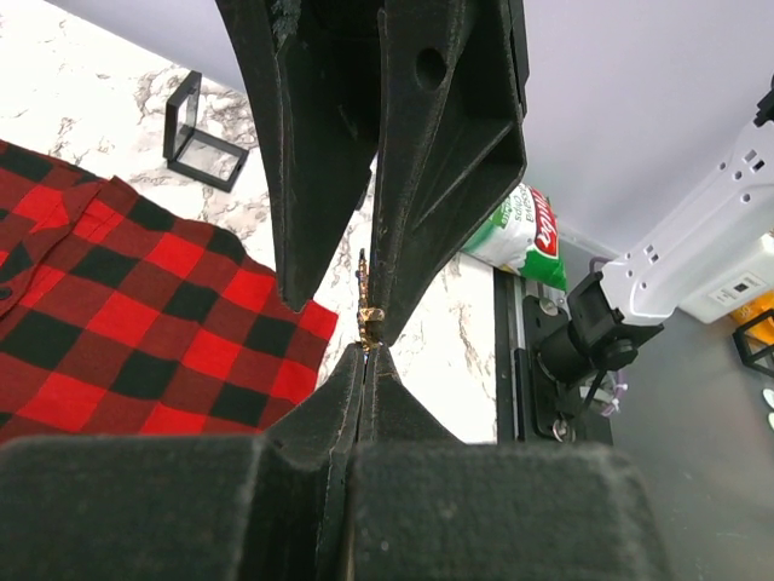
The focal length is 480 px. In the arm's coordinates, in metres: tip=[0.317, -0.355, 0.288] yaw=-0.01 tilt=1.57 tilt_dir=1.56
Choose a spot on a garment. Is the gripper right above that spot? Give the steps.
Garment: at (143, 326)
Where the gripper would land: (369, 356)
Error right in the picture ≈ -0.105 m
Error up in the picture ≈ 0.151 m
Picture right, in the arm's axes = (cos(yaw), sin(yaw)) = (cos(-0.01), sin(-0.01)) = (1.000, -0.010)
Picture up, in the arm's axes = (-sin(yaw), cos(yaw)) = (0.010, 1.000)
Move = error right × picture right + error up × picture up = -0.105 × (1.000, -0.010) + 0.151 × (0.010, 1.000) = (-0.103, 0.152) m
Goal = tip + move = (0.317, -0.355) + (-0.103, 0.152) = (0.214, -0.203) m
Distance to move = √((-0.103)² + 0.152²) = 0.184 m
Lined up (within 0.02 m)? 0.184 ≥ 0.02, so no
